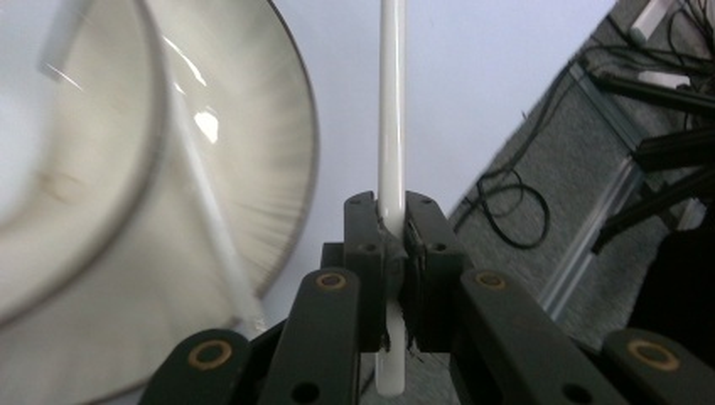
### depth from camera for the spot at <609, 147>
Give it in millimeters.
Its depth is about 1189 millimeters.

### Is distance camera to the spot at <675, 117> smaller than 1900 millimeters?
yep

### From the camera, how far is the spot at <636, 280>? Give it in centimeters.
119.3 centimeters, roughly.

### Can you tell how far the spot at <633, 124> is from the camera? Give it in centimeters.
Looks like 122.8 centimeters.

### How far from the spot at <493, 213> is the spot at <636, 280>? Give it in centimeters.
That's roughly 60.8 centimeters.

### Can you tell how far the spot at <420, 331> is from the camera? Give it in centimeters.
8.0 centimeters, roughly.

